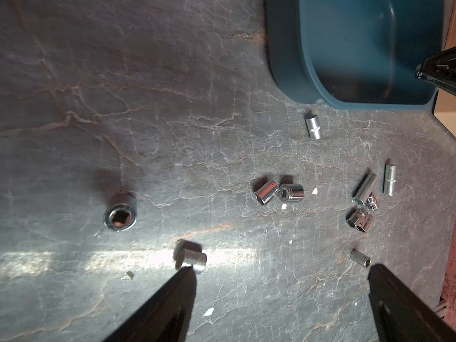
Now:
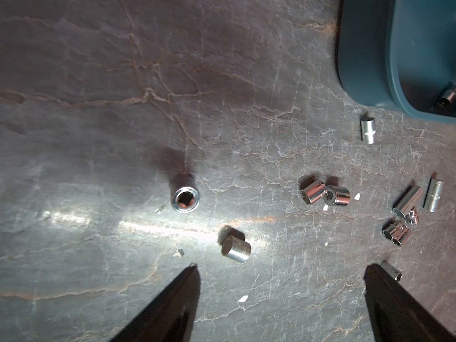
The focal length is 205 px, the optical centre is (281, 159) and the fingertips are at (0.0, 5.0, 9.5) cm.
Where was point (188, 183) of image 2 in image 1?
[127, 201]
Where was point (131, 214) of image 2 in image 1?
[64, 243]
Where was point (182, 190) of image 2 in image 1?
[114, 208]
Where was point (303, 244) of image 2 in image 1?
[265, 245]
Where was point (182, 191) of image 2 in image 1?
[115, 209]
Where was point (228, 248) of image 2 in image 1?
[181, 263]
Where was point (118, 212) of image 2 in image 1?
[48, 243]
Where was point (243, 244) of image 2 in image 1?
[198, 256]
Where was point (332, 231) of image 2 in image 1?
[294, 229]
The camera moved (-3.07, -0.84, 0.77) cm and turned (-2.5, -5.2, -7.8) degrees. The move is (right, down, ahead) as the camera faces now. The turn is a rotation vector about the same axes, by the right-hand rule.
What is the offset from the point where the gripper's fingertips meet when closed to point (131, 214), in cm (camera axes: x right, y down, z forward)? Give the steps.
Same point in image 1: (64, 243)
Lens distortion: small
Corrected for the turn = (64, 243) rotated by (2.5, 5.2, 7.8) degrees = (95, 200)
Shift in x = 95 - 131 = -36 px
Pixels from centre = 95 - 281 = -186 px
Depth = (focal length * move right - pixels from centre * move ahead) / shift = (205 * (-3.07) - (-186) * 0.77) / (-36) = (-629.35 - (-143.22)) / (-36) = -486.13 / (-36) = 13.5 cm
Right of the camera ~ -9.9 cm
Down from the camera ~ 3.4 cm
From the fingertips = (right, down, depth) - fingertips = (-9.9, 3.4, 13.5) - (0.0, 5.0, 9.5) = (-9.9, -1.6, 4.0) cm
Between the fingers? no
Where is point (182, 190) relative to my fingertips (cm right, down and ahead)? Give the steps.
Same point in image 1: (114, 208)
Lens distortion: small
Corrected for the turn = (114, 208) rotated by (2.5, 5.2, 7.8) degrees = (140, 176)
Shift in x = 140 - 182 = -42 px
Pixels from centre = 140 - 281 = -141 px
Depth = (focal length * move right - pixels from centre * move ahead) / shift = (205 * (-3.07) - (-141) * 0.77) / (-42) = (-629.35 - (-108.57)) / (-42) = -520.78 / (-42) = 12.4 cm
Right of the camera = (x - centre x) * depth / focal length = (182 - 281) * 12.4 / 205 = -6.0 cm
Down from the camera = (y - centre y) * depth / focal length = (190 - 159) * 12.4 / 205 = 1.9 cm
From the fingertips = (right, down, depth) - fingertips = (-6.0, 1.9, 12.4) - (0.0, 5.0, 9.5) = (-6.0, -3.1, 2.9) cm
Between the fingers? no
